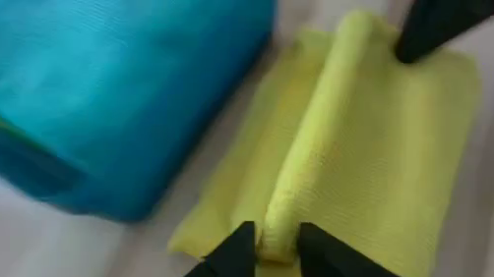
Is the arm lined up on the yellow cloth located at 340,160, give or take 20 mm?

No

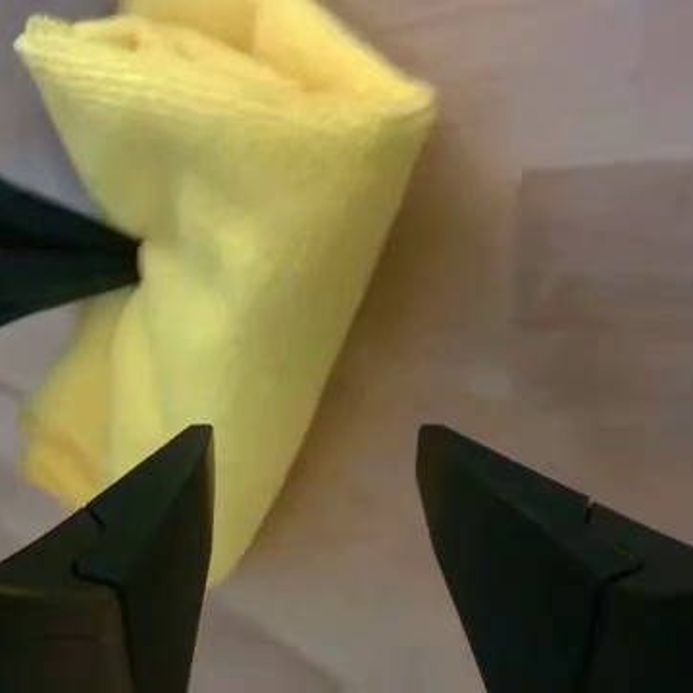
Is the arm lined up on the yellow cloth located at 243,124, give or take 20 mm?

No

